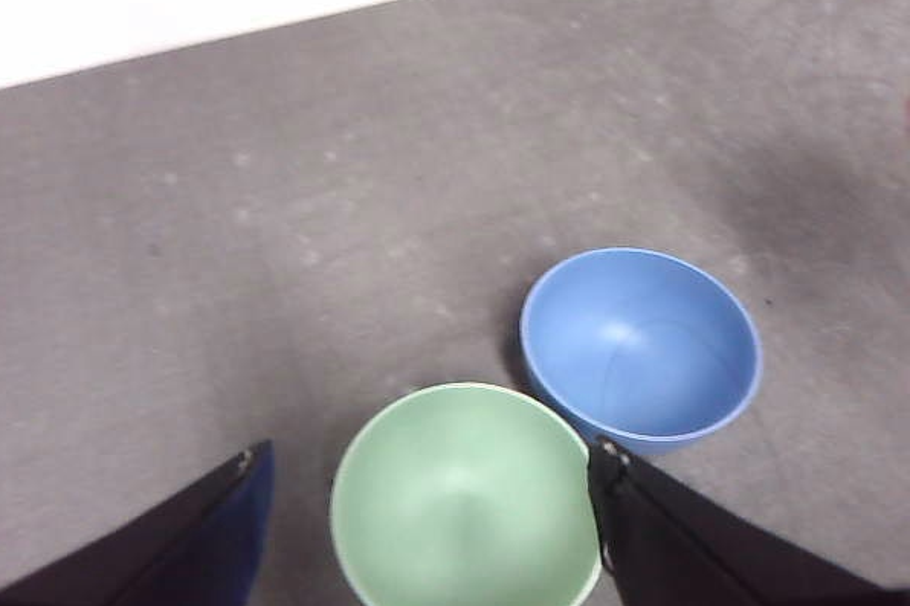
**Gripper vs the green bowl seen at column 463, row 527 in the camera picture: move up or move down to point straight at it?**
Down.

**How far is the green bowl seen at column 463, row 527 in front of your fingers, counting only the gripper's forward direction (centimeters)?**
25.2 cm.

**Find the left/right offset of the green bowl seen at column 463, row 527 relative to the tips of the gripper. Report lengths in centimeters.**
1.9 cm right.

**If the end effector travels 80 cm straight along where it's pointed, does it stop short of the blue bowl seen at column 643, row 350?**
No.

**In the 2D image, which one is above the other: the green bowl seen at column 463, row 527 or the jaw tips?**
The jaw tips.

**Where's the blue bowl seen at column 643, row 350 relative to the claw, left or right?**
Right.

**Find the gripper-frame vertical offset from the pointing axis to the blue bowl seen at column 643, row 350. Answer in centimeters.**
12.5 cm down.

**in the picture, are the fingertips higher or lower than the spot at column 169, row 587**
Higher.

